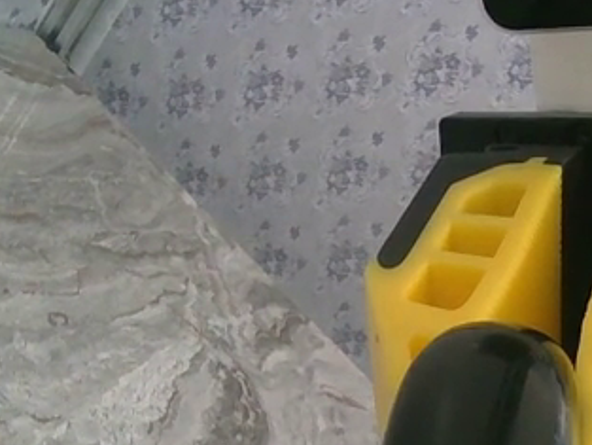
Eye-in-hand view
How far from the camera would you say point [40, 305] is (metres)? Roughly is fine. 0.50 m.
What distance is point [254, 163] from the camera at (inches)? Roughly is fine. 31 in.
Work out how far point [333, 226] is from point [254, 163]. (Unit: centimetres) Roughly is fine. 10 cm.
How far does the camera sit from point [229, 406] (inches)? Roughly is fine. 21 in.
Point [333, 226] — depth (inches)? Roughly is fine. 30 in.
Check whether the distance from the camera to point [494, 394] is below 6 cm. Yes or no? No.
